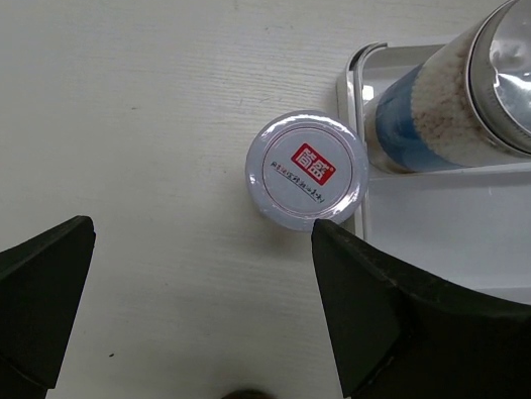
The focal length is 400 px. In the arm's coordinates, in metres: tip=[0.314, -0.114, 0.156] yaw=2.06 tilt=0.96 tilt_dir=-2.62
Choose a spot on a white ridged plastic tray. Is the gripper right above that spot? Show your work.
White ridged plastic tray: at (469, 226)
Where the gripper would land: (220, 220)
Offset right in the image ≈ 0.173 m
Offset up in the image ≈ -0.005 m
Image right, in the arm's axes = (cos(yaw), sin(yaw)) = (cos(2.06), sin(2.06)) = (-0.470, 0.883)
Image up, in the arm's axes = (-sin(yaw), cos(yaw)) = (-0.883, -0.470)
Move = offset right × image right + offset up × image up = 0.173 × (-0.470, 0.883) + (-0.005) × (-0.883, -0.470) = (-0.077, 0.155) m
Goal = tip + move = (0.314, -0.114) + (-0.077, 0.155) = (0.237, 0.041) m
Distance to move = √((-0.077)² + 0.155²) = 0.173 m
Lined up (within 0.02 m)? 0.173 ≥ 0.02, so no
